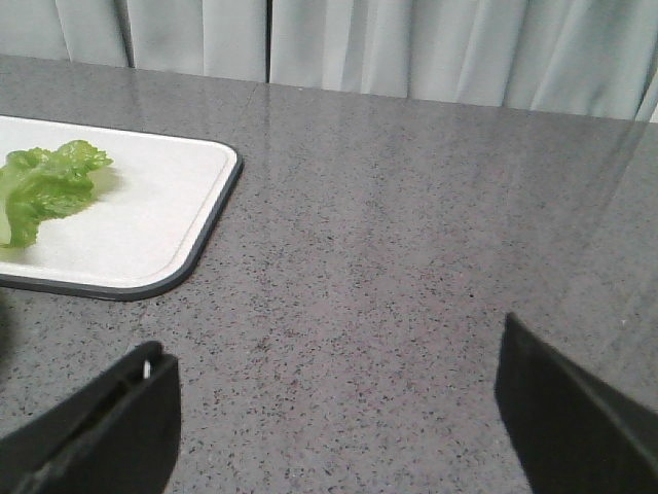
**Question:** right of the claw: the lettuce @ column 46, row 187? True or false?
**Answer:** False.

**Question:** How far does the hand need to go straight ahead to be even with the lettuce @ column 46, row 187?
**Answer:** 31.4 cm.

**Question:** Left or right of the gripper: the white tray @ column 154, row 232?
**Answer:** Left.

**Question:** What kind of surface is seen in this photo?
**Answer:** It is a speckled, greyish-brown surface that looks like a stone countertop.

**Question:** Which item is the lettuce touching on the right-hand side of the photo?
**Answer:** The lettuce is not on the right; it is on the left side of the photo.

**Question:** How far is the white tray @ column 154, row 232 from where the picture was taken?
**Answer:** 41.3 cm.

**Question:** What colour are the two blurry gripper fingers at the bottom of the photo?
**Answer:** Black or dark grey

